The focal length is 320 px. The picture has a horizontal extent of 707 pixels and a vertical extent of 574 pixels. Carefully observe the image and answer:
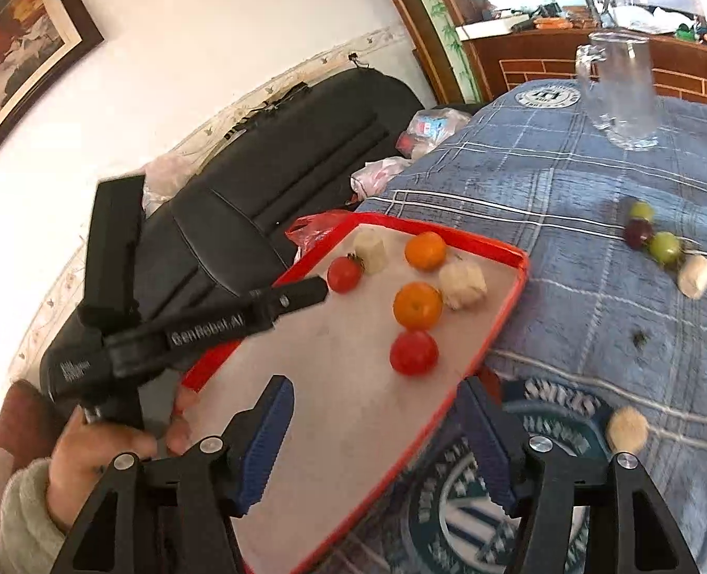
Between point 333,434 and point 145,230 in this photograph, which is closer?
point 333,434

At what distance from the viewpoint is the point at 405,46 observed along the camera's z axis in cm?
132.0

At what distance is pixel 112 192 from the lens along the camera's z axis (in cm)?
12.3

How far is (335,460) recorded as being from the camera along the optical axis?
0.193m

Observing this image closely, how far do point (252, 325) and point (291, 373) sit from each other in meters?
0.126

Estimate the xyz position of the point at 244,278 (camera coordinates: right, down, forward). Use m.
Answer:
(-0.327, -0.026, 0.925)

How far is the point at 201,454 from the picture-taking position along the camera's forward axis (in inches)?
2.66

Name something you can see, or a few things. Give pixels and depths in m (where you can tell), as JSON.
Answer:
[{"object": "pale chunk", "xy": [695, 276]}, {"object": "glass jug", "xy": [620, 91]}, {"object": "red-rimmed tray", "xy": [500, 315], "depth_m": 0.185}]

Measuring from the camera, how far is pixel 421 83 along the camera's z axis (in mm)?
1433

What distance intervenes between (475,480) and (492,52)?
132.5 cm

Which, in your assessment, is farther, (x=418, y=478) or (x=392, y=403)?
(x=392, y=403)

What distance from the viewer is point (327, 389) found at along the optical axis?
0.771 feet

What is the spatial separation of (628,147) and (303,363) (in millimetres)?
455

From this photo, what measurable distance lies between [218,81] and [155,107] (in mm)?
258

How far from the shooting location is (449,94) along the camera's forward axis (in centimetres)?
130.5

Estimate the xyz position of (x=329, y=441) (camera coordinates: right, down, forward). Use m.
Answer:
(-0.018, 0.107, 0.205)

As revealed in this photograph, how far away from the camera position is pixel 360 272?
292 mm
